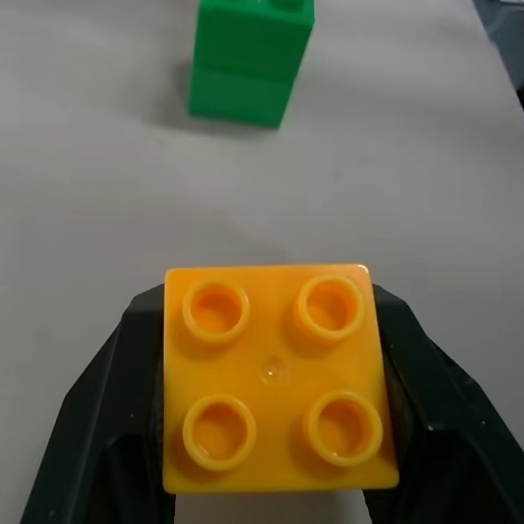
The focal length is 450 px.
the yellow-orange studded plastic cube near column 276, row 398 est. width - 0.033 m
the yellow-orange studded plastic cube near column 276, row 398 depth (from camera) - 0.066 m
sensor-to-green cube near column 251, row 42 distance - 0.119 m
